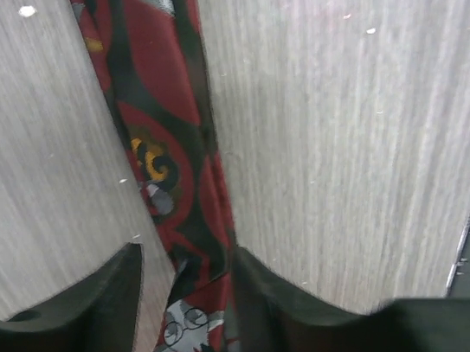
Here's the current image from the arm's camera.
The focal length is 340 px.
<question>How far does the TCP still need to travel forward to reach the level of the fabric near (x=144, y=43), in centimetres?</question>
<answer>5 centimetres</answer>
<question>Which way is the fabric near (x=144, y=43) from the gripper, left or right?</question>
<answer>Left</answer>
